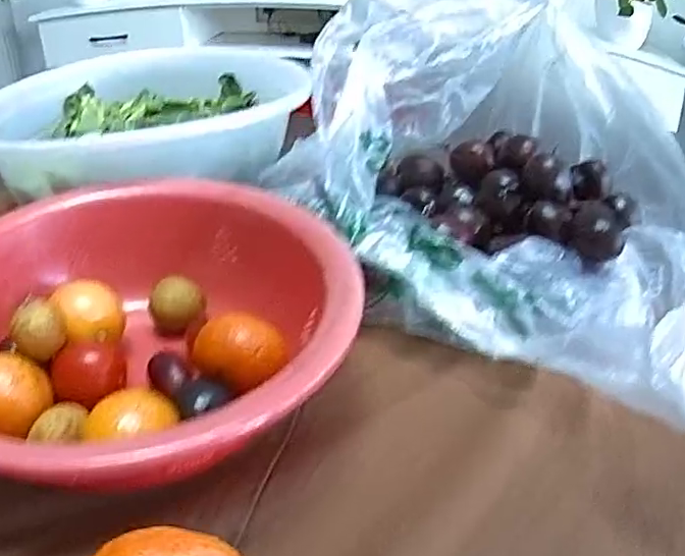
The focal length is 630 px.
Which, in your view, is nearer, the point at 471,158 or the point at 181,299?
the point at 181,299

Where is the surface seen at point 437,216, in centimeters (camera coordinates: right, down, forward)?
(5.4, -3.6, 34.6)

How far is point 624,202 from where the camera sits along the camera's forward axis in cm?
33.2

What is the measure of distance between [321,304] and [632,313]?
0.158m

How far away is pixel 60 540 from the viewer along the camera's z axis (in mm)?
193

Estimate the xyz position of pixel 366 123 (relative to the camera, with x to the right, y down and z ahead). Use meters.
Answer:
(0.016, -0.081, 0.322)

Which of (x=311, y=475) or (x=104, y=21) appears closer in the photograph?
(x=311, y=475)

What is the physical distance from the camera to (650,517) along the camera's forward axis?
0.761 feet

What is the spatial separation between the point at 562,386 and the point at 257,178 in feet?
0.663

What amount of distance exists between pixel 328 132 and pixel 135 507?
212 millimetres

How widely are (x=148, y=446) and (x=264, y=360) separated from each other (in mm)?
81

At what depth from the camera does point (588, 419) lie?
0.911 feet

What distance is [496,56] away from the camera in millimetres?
342

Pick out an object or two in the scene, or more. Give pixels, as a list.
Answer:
- crinkled clear plastic bag (570, 88)

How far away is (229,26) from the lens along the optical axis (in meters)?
2.060

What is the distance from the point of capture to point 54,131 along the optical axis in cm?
44.0

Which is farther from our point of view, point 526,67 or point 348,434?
point 526,67

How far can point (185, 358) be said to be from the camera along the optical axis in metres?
0.277
